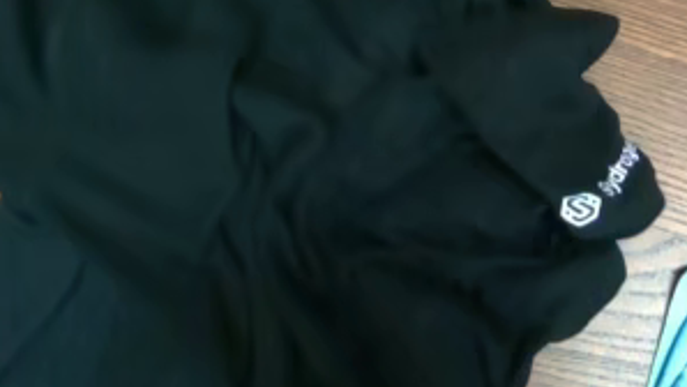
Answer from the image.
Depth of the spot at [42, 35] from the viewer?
Roughly 0.429 m from the viewpoint.

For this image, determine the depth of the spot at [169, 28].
Estimated at 0.400 m.

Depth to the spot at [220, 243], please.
Approximately 0.381 m.

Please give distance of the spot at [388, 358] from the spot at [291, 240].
0.075 m or so.

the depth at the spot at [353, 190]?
Depth: 0.376 m.

